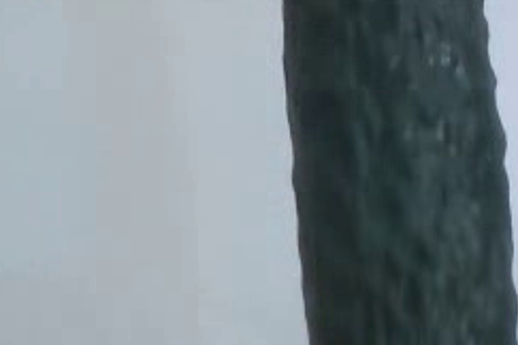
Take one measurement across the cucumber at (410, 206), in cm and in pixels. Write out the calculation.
Real span: about 2.7 cm
Opposite edges: (298, 217), (508, 197)
Span in the image = sqrt((508 - 298)^2 + (217 - 197)^2) = 211 px
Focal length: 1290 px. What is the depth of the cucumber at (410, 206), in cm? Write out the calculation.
Depth = focal length * real span / span in the image = 1290 * 2.7 / 211 = 16.5 cm
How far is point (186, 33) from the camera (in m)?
0.54
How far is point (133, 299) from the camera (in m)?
0.44
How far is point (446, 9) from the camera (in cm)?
16.2
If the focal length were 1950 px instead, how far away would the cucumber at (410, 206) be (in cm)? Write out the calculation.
Depth = focal length * real span / span in the image = 1950 * 2.7 / 211 = 25.0 cm
